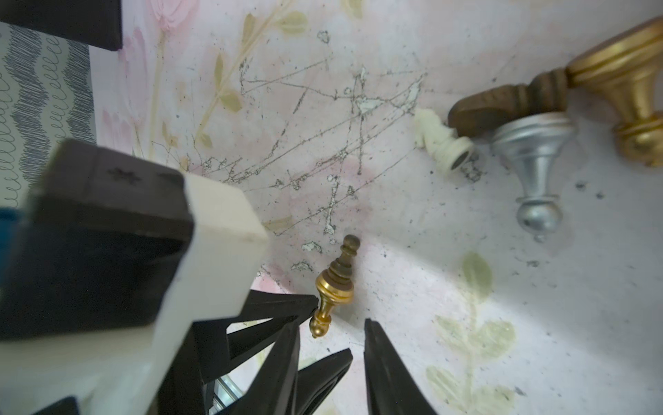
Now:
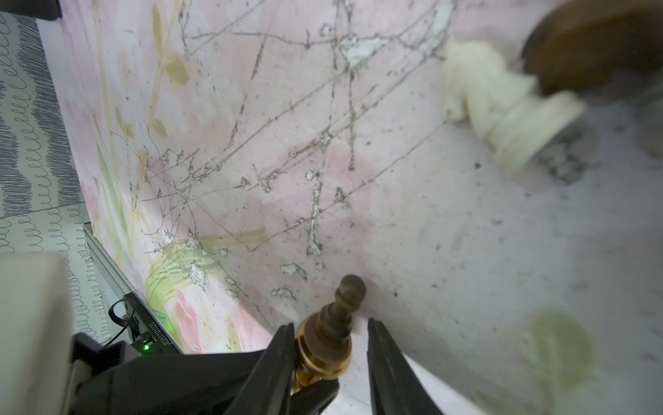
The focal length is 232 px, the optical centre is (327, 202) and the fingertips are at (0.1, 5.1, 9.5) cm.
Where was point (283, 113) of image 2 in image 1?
[315, 136]
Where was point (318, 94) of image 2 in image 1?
[340, 127]
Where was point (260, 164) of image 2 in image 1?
[293, 170]
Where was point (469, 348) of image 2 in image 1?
[429, 285]
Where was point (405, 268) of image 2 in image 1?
[391, 237]
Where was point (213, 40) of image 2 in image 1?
[266, 85]
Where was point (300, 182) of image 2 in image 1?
[323, 182]
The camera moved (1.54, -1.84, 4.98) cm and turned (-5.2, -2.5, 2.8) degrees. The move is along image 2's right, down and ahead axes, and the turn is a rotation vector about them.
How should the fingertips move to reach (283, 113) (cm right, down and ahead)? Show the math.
Same point in image 1: (315, 136)
Lens distortion: small
Corrected for the turn = (315, 136) rotated by (5.2, 2.5, -2.8) degrees = (321, 113)
Shift in x = 321 - 283 = 38 px
Pixels from centre = 321 - 327 = -6 px
Depth = (focal length * move right - pixels from centre * move ahead) / shift = (232 * 1.54 - (-6) * 4.98) / 38 = (357.28 - (-29.88)) / 38 = 387.16 / 38 = 10.2 cm
Right of the camera: about -1.9 cm
Down from the camera: about -3.7 cm
From the fingertips = (right, down, depth) - fingertips = (-1.9, -3.7, 10.2) - (0.1, 5.1, 9.5) = (-2.0, -8.8, 0.7) cm
Between the fingers? no
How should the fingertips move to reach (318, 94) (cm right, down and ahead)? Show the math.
Same point in image 1: (340, 127)
Lens distortion: small
Corrected for the turn = (340, 127) rotated by (5.2, 2.5, -2.8) degrees = (346, 102)
Shift in x = 346 - 318 = 28 px
Pixels from centre = 346 - 327 = 19 px
Depth = (focal length * move right - pixels from centre * move ahead) / shift = (232 * 1.54 - 19 * 4.98) / 28 = (357.28 - 94.62) / 28 = 262.66 / 28 = 9.4 cm
Right of the camera: about -0.4 cm
Down from the camera: about -4.1 cm
From the fingertips = (right, down, depth) - fingertips = (-0.4, -4.1, 9.4) - (0.1, 5.1, 9.5) = (-0.5, -9.2, -0.1) cm
Between the fingers? no
